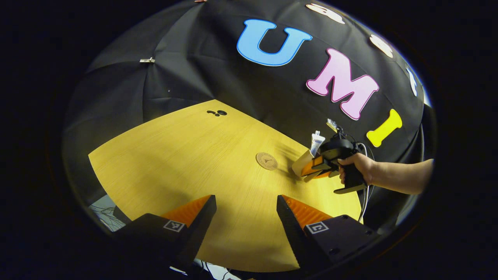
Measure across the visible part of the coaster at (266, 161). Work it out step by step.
Physical size ≈ 9.5 cm
Edges: (255, 155), (277, 166)
Apparent size = √((277 - 255)² + (166 - 155)²) = 25 px
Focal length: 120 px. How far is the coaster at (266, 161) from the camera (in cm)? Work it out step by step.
Distance from the camera = focal length · physical size / apparent size = 120 · 9.5 / 25 = 45.6 cm
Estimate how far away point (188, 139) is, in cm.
36.6
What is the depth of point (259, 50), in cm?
43.9
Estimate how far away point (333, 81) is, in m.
0.430
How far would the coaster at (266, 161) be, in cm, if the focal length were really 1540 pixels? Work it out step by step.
Distance from the camera = focal length · physical size / apparent size = 1540 · 9.5 / 25 = 585.2 cm
